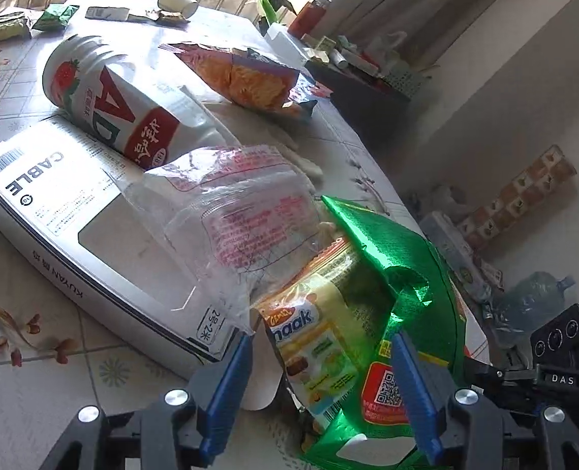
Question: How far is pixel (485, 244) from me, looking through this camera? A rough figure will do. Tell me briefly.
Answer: The camera is separated from pixel (485, 244) by 1385 mm.

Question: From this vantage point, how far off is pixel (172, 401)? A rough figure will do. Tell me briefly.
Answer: Pixel (172, 401) sits 73 mm from the camera.

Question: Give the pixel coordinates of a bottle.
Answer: (118, 101)

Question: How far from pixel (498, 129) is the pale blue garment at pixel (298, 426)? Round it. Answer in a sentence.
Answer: No pale blue garment in view, so I can't say.

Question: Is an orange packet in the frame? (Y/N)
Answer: Y.

